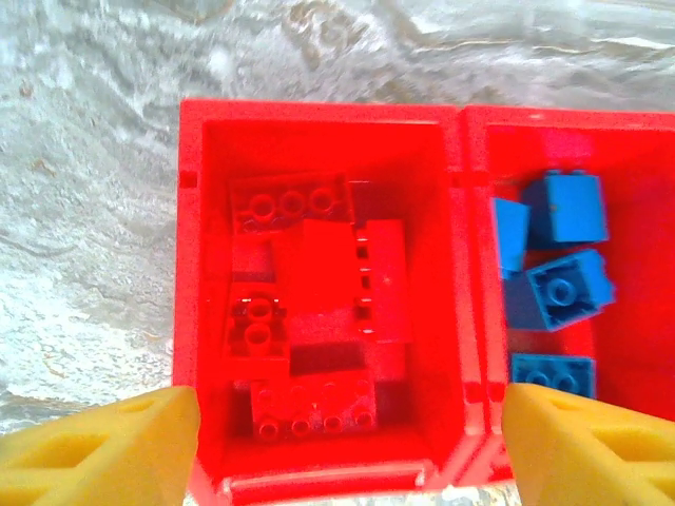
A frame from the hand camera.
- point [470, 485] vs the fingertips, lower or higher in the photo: lower
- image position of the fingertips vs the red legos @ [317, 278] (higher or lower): lower
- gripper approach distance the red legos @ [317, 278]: 11.5 centimetres
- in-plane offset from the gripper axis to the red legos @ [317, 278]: 1.5 centimetres left, then 3.0 centimetres down
